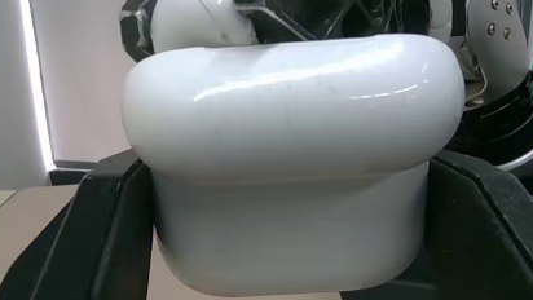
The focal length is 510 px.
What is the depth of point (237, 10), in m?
0.079
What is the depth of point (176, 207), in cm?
8.8
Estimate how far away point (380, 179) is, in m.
0.083
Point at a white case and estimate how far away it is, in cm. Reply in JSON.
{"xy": [295, 173], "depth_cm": 7.6}
